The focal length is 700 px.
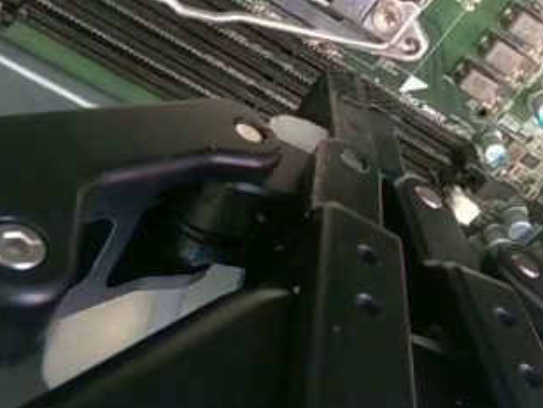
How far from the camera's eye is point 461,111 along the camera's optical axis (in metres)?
0.207

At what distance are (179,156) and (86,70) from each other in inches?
4.67

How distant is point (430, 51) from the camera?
0.196 m

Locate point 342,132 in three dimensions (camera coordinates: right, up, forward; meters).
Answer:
(0.013, 0.014, 0.131)

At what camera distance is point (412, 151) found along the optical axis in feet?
0.698

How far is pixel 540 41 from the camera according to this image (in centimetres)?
18.5

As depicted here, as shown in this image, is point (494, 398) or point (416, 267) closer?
point (494, 398)

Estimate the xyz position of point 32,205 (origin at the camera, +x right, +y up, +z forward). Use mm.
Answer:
(-26, 0, 77)

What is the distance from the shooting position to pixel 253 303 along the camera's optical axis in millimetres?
85

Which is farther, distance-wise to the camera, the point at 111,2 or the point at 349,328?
the point at 111,2

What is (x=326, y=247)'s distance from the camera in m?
0.090

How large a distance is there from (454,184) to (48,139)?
5.85 inches

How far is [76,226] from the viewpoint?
0.078 m

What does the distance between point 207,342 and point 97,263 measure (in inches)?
1.01

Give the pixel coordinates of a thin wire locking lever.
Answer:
(239, 14)

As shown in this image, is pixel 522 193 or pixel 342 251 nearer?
pixel 342 251

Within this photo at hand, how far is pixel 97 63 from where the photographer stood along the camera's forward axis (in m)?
0.202

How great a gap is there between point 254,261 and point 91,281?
27mm
